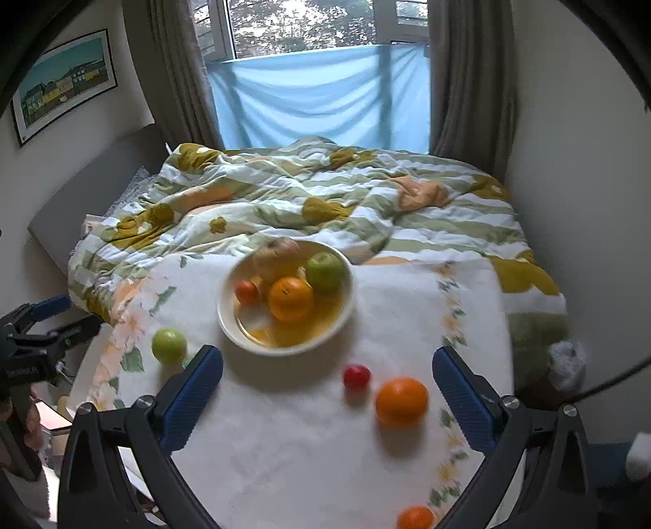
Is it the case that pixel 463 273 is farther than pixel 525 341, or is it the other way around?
pixel 525 341

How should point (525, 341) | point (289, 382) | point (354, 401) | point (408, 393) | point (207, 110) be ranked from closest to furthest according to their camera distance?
point (408, 393) < point (354, 401) < point (289, 382) < point (525, 341) < point (207, 110)

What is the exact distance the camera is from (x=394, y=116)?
46.53 inches

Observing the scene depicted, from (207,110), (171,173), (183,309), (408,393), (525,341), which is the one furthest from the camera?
(207,110)

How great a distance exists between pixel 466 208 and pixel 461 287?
56.4 cm

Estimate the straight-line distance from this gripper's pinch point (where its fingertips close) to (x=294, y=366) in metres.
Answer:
0.187

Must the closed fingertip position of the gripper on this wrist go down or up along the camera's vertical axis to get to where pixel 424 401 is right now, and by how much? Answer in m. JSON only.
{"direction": "down", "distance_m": 0.088}

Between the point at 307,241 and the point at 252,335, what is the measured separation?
0.557 feet

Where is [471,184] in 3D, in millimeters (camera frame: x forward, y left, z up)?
(839, -592, 379)

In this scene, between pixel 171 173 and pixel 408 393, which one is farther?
pixel 171 173

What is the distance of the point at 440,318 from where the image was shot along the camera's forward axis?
318 millimetres

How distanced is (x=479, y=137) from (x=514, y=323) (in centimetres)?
110.3

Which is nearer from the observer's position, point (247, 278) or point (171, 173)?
point (247, 278)

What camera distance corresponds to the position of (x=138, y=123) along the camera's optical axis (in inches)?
42.18

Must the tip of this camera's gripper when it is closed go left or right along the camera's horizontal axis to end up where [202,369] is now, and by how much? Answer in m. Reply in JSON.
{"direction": "left", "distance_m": 0.052}

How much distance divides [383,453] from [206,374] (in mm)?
224

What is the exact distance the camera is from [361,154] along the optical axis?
110.3 centimetres

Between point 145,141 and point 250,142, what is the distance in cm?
73.7

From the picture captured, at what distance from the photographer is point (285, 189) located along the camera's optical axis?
880mm

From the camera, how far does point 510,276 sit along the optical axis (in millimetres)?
459

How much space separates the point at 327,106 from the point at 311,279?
4.343 feet

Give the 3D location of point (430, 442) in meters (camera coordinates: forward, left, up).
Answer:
(0.215, -0.116, -0.182)

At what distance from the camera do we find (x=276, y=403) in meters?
0.266

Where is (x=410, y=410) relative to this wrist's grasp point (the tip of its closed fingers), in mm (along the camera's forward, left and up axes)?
(82, -82, -94)

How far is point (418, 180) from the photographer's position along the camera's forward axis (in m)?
0.886

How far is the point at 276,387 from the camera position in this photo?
0.918ft

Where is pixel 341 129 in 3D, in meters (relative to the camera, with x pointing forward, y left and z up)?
(1.295, -0.090, 0.885)
